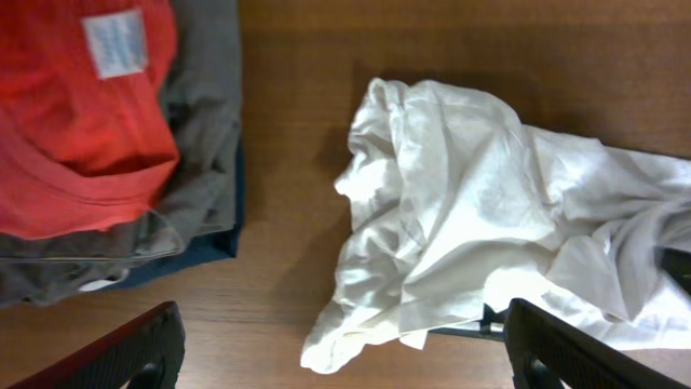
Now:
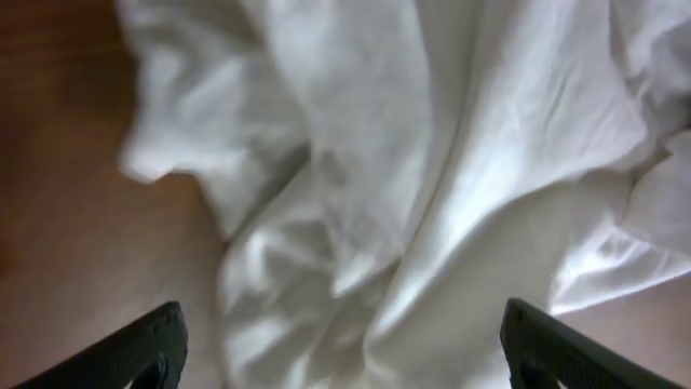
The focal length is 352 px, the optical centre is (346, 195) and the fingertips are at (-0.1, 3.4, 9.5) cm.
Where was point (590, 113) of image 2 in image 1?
[517, 209]
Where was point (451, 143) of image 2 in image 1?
[451, 201]
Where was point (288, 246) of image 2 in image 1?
[379, 239]
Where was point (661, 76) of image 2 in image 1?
[568, 208]
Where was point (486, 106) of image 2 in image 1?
[463, 189]
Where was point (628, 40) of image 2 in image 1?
[546, 186]
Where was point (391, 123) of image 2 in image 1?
[431, 189]
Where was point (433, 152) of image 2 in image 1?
[444, 203]
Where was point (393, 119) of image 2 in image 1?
[433, 189]
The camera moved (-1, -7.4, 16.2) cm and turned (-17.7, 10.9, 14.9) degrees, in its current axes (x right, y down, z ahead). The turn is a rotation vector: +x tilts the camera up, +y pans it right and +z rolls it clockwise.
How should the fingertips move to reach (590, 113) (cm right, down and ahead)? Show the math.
Match in image 1: (517, 209)
Lens distortion: small
Corrected for the turn = (517, 209) rotated by (17.7, -10.9, -14.9) degrees = (431, 66)
Parallax in x = 431 - 590 = -159 px
Pixels from centre = 431 - 346 = 85 px
Depth = (focal length × move right - pixels from centre × move ahead) / parallax = (352 × (-1) - 85 × 16.2) / (-159) = (-352 - 1377) / (-159) = -1729 / (-159) = 10.9 cm
Right of the camera = (x - centre x) × depth / focal length = (590 - 346) × 10.9 / 352 = 7.6 cm
Down from the camera = (y - centre y) × depth / focal length = (113 - 195) × 10.9 / 352 = -2.5 cm
Offset = (right, down, depth) - fingertips = (7.6, -2.5, 10.9) - (-0.1, 3.4, 9.5) = (7.7, -5.9, 1.4) cm
Between the fingers? no
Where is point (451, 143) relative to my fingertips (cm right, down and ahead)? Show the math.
Match in image 1: (451, 201)
Lens distortion: small
Corrected for the turn = (451, 201) rotated by (17.7, -10.9, -14.9) degrees = (369, 72)
Parallax in x = 369 - 451 = -82 px
Pixels from centre = 369 - 346 = 23 px
Depth = (focal length × move right - pixels from centre × move ahead) / parallax = (352 × (-1) - 23 × 16.2) / (-82) = (-352 - 372.6) / (-82) = -724.6 / (-82) = 8.8 cm
Right of the camera = (x - centre x) × depth / focal length = (451 - 346) × 8.8 / 352 = 2.6 cm
Down from the camera = (y - centre y) × depth / focal length = (143 - 195) × 8.8 / 352 = -1.3 cm
Offset = (right, down, depth) - fingertips = (2.6, -1.3, 8.8) - (-0.1, 3.4, 9.5) = (2.7, -4.7, -0.7) cm
Between the fingers? no
